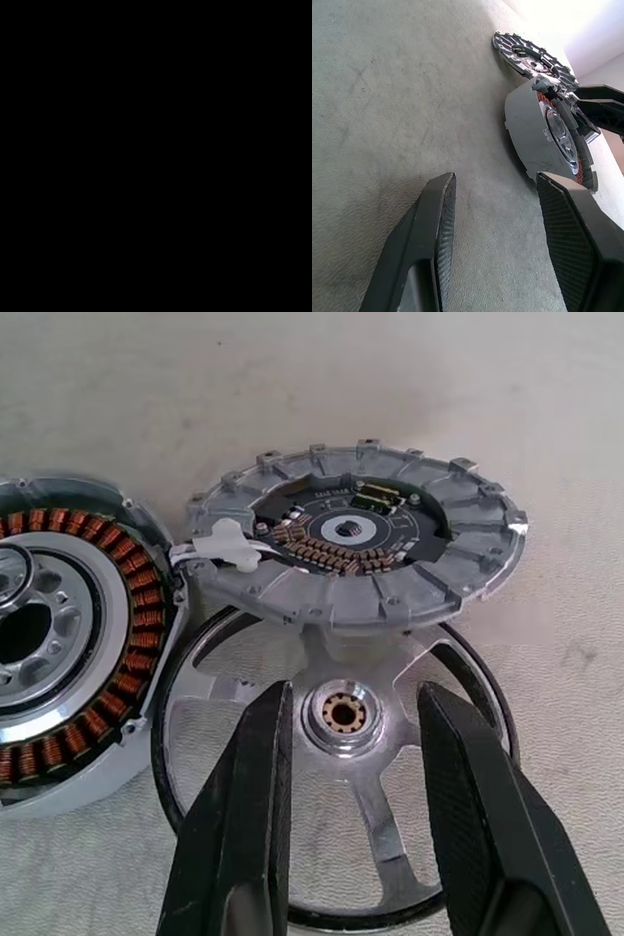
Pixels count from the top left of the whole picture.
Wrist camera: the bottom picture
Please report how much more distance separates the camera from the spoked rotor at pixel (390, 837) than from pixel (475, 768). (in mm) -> 32
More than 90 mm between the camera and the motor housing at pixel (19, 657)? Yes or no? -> yes
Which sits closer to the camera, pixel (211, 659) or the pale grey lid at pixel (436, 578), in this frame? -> pale grey lid at pixel (436, 578)
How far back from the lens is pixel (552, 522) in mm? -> 179
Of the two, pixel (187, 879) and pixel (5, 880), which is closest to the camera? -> pixel (187, 879)
